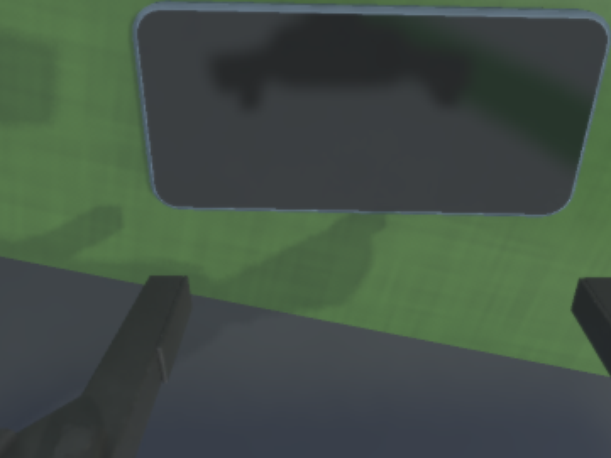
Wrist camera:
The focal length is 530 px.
> Where along the depth axis is the spot at pixel (561, 369), counting from the camera? Answer in a sentence.
Seen from the camera, the spot at pixel (561, 369) lies at a depth of 24.2 cm.
> Which object has the greater depth, the spot at pixel (430, 423) or the phone at (368, 105)? Answer in a sentence.
Measured from the camera, the farther of the spot at pixel (430, 423) and the phone at (368, 105) is the spot at pixel (430, 423).
> Which is nearest the camera out of the spot at pixel (259, 360) and the spot at pixel (317, 43)? Answer in a sentence.
Of the spot at pixel (259, 360) and the spot at pixel (317, 43), the shallower in depth is the spot at pixel (317, 43).
